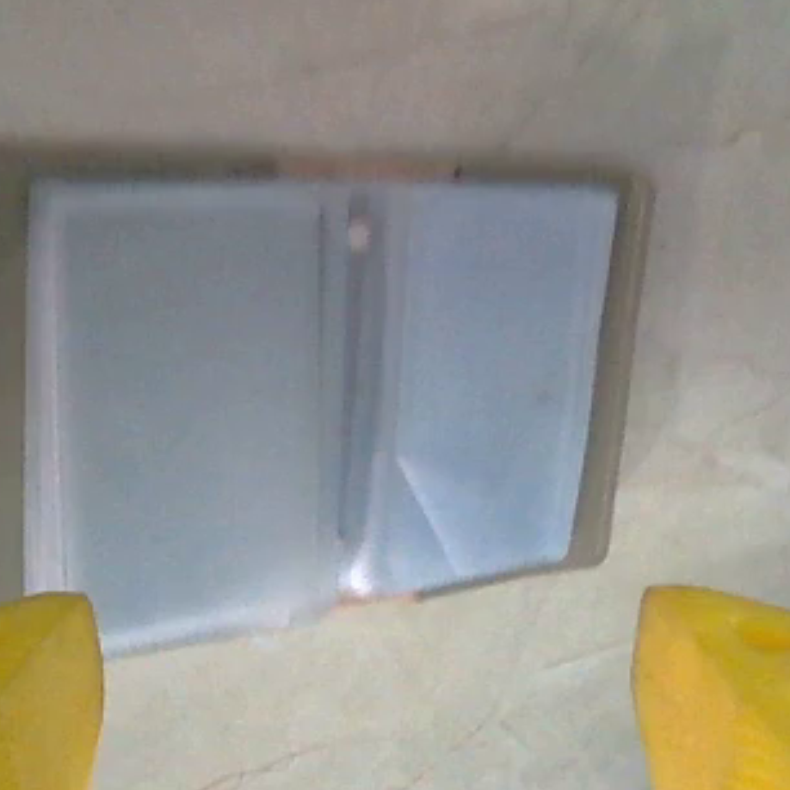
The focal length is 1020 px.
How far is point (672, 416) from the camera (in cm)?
28.0
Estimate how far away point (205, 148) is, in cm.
20.1
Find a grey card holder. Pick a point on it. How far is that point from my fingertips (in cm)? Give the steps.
Where the fingertips would meet: at (365, 642), depth ≈ 9.3 cm
Grey card holder: at (264, 391), depth ≈ 20.8 cm
Ahead = object depth - fingertip depth = 20.8 - 9.3 = 11.5 cm
Right of the fingertips ≈ -2.0 cm
Down from the fingertips ≈ -0.8 cm
Distance = √(ahead² + right² + down²) = √(11.5² + (-2.0)² + (-0.8)²) = 11.7 cm
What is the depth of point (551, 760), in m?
0.284
